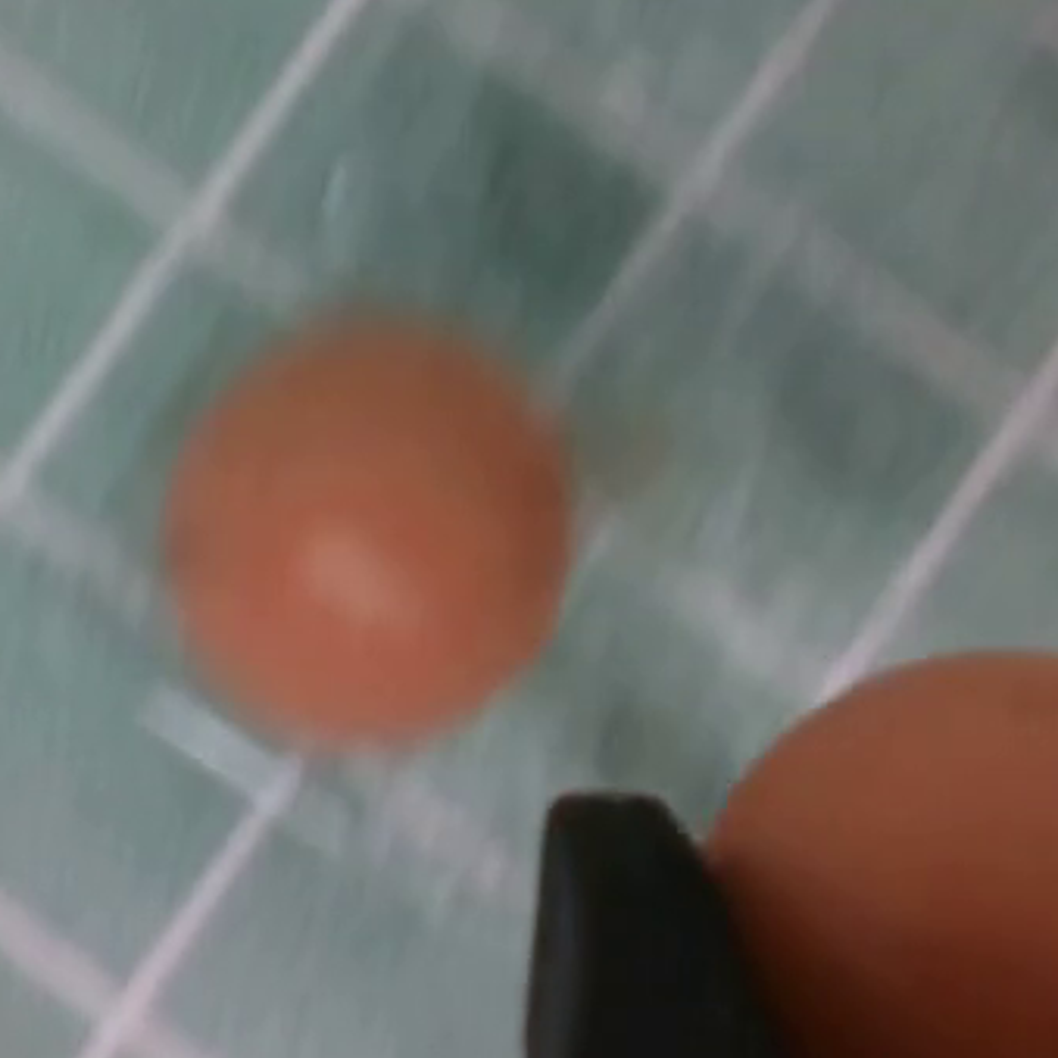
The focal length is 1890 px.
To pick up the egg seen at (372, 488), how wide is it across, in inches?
1.8 in.

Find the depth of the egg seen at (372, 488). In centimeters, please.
18.0 cm.

